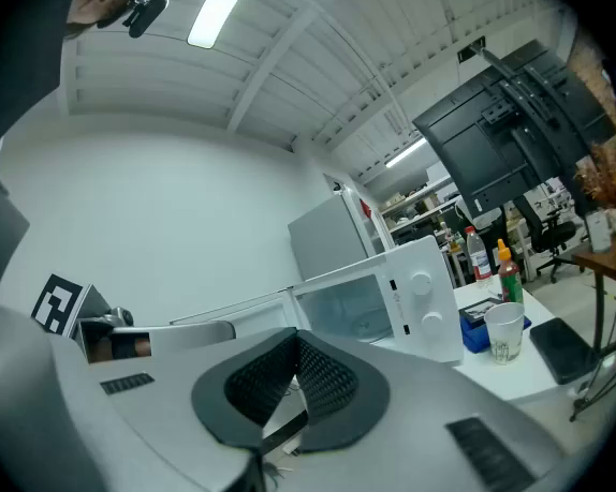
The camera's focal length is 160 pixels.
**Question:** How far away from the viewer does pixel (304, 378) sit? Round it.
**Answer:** Estimated at 9 centimetres.

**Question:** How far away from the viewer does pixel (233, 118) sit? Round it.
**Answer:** Estimated at 132 centimetres.

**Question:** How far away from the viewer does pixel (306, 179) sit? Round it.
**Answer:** Estimated at 197 centimetres.

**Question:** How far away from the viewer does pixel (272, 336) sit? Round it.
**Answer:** Estimated at 9 centimetres.

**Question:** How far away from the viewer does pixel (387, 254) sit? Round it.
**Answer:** Estimated at 30 centimetres.

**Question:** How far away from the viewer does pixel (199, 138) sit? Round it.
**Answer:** Estimated at 115 centimetres.

